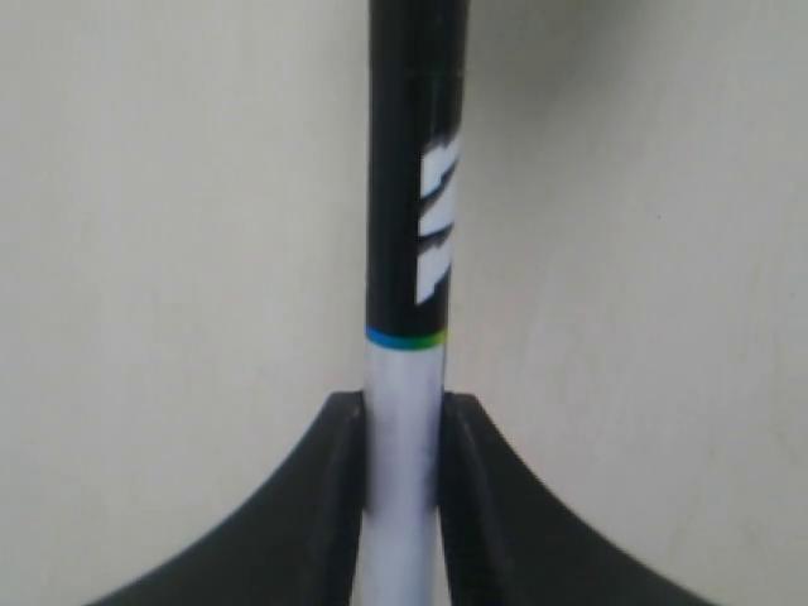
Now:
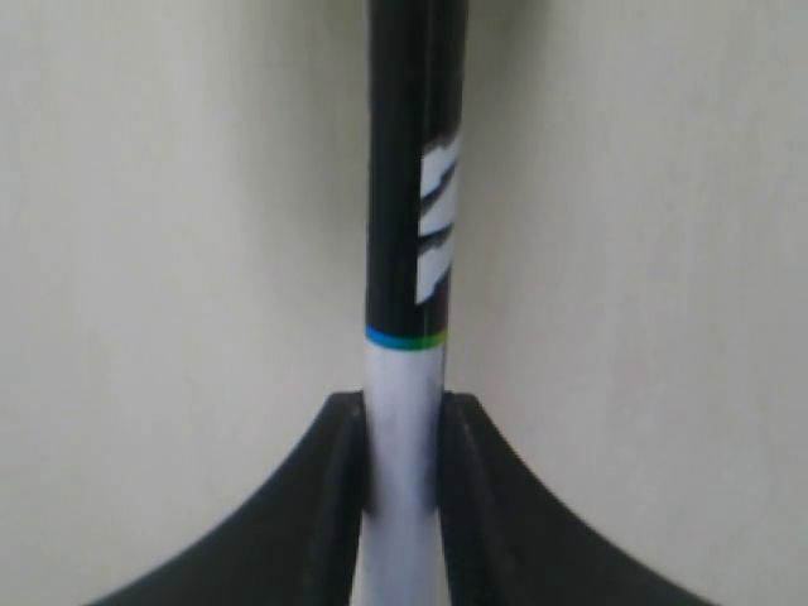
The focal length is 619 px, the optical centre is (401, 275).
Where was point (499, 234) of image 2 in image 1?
out of view
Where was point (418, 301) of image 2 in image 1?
moved
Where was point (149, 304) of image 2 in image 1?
out of view
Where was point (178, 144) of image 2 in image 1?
out of view
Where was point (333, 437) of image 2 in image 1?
on the gripper
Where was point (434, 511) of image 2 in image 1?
moved
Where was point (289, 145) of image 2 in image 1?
out of view
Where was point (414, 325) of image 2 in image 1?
moved
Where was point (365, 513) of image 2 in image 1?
moved
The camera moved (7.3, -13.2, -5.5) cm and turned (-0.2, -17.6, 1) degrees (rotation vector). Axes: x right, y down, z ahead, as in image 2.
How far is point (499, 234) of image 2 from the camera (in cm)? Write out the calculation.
Same point in image 1: out of view, so can't triangulate
Depth ≈ 13.9 cm
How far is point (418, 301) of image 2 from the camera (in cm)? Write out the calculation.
Same point in image 1: it moved, so can't triangulate
Depth ≈ 9.8 cm
